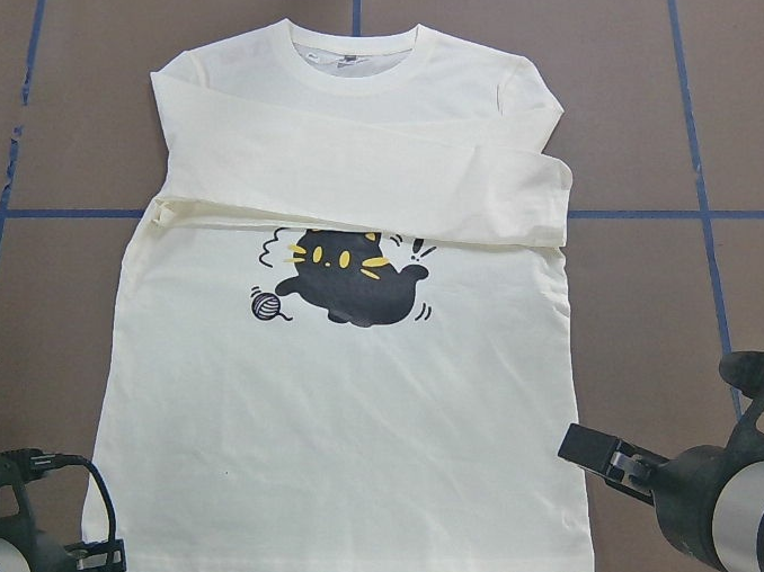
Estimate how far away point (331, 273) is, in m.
0.869
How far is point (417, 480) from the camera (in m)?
0.793
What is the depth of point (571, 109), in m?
0.949
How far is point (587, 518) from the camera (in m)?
0.777
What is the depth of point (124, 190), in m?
0.904
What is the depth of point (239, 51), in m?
0.972
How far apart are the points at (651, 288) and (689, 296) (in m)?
0.040
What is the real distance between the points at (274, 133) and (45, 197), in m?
0.271
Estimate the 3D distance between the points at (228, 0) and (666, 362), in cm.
69.2
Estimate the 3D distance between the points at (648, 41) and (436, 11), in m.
0.268
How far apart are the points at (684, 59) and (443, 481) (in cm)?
60.7
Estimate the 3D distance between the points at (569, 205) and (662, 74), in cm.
23.0
